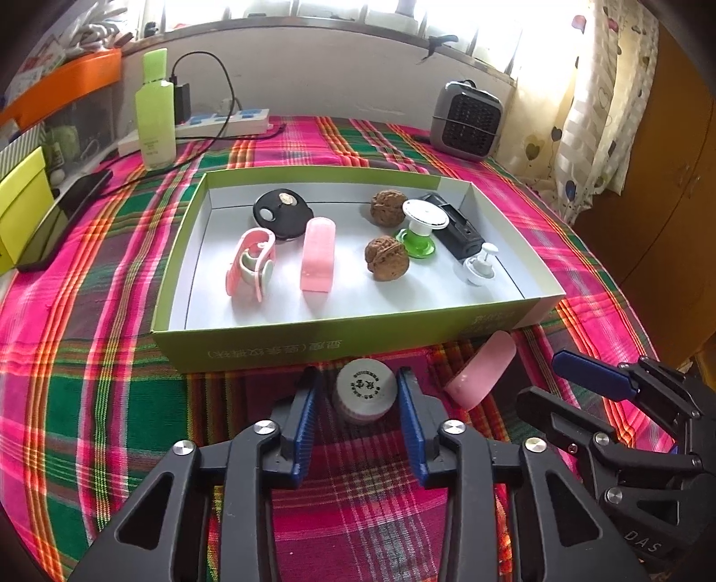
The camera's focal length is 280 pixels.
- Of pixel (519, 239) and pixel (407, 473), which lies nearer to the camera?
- Pixel (407, 473)
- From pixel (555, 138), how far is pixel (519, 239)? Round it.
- About 64 centimeters
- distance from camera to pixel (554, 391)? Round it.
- About 15 centimeters
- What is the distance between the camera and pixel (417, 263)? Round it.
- About 19 centimeters
